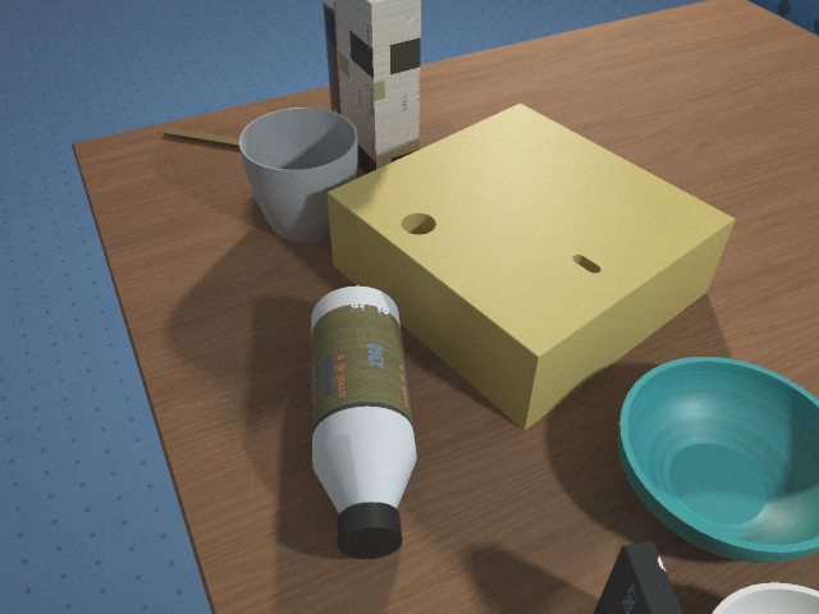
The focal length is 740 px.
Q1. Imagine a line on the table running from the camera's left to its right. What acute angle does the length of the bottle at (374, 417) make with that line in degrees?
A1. 84°.

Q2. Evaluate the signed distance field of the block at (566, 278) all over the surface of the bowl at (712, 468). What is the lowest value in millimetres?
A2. 32mm.

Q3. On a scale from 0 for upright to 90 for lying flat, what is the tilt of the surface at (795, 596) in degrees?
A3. 6°.

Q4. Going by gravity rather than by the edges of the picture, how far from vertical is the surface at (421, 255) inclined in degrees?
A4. 89°.

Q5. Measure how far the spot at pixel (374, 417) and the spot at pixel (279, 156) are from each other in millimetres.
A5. 266mm.

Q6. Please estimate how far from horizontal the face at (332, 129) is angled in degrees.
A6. 86°.

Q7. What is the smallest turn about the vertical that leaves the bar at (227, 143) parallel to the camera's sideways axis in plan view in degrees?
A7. 16°.

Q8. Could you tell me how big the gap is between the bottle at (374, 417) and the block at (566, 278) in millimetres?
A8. 13mm.

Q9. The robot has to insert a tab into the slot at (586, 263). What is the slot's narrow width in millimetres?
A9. 8mm.

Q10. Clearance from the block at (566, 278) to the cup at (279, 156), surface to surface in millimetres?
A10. 15mm.

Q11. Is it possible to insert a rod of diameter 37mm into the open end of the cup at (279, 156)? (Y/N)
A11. Y.

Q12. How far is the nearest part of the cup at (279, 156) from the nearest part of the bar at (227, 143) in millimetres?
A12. 69mm.

